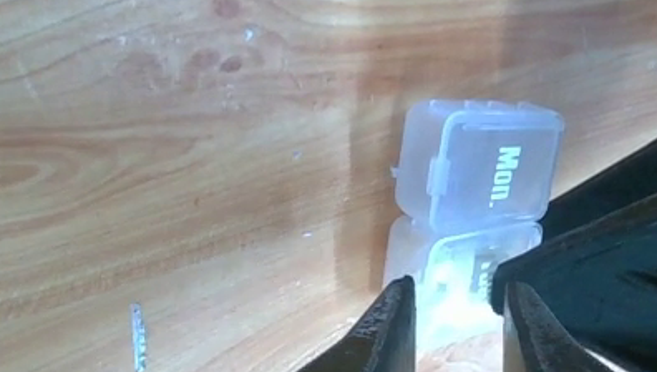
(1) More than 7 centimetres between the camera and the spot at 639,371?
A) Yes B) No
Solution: A) Yes
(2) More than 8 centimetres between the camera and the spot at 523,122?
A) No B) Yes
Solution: B) Yes
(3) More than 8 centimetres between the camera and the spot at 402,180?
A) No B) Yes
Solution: B) Yes
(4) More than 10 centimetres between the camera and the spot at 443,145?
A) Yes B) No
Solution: A) Yes
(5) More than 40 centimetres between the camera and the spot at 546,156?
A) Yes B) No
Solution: B) No
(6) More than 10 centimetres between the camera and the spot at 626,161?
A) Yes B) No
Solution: A) Yes
